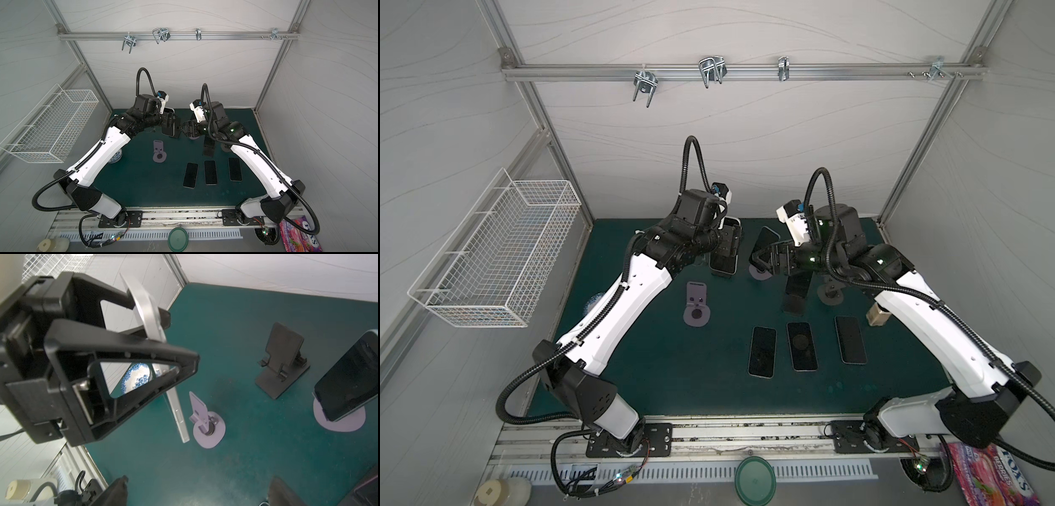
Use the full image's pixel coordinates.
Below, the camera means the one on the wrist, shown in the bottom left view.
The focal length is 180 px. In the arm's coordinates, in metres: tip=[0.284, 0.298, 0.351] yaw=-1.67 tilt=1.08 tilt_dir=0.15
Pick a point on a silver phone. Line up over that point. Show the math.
Silver phone: at (145, 307)
Spot straight below the gripper: (269, 499)
Gap right in the picture ≈ -0.004 m
Gap up in the picture ≈ 0.076 m
Picture right, in the arm's axes = (cos(yaw), sin(yaw)) = (cos(-1.67), sin(-1.67)) = (-0.099, -0.995)
Picture up, in the arm's axes = (-sin(yaw), cos(yaw)) = (0.995, -0.099)
Move = gap right × picture right + gap up × picture up = -0.004 × (-0.099, -0.995) + 0.076 × (0.995, -0.099) = (0.076, -0.004) m
Target = tip + move = (0.284, 0.298) + (0.076, -0.004) = (0.360, 0.294) m
Length of the move = √(0.076² + (-0.004)²) = 0.076 m
Lined up already (within 0.02 m)? 0.076 ≥ 0.02, so no
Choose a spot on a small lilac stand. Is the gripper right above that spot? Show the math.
Small lilac stand: at (205, 424)
Spot straight below the gripper: (269, 499)
Gap right in the picture ≈ -0.099 m
Gap up in the picture ≈ 0.137 m
Picture right, in the arm's axes = (cos(yaw), sin(yaw)) = (cos(-1.67), sin(-1.67)) = (-0.099, -0.995)
Picture up, in the arm's axes = (-sin(yaw), cos(yaw)) = (0.995, -0.099)
Move = gap right × picture right + gap up × picture up = -0.099 × (-0.099, -0.995) + 0.137 × (0.995, -0.099) = (0.146, 0.085) m
Target = tip + move = (0.284, 0.298) + (0.146, 0.085) = (0.430, 0.383) m
Length of the move = √(0.146² + 0.085²) = 0.169 m
Lined up (within 0.02 m)? 0.169 ≥ 0.02, so no
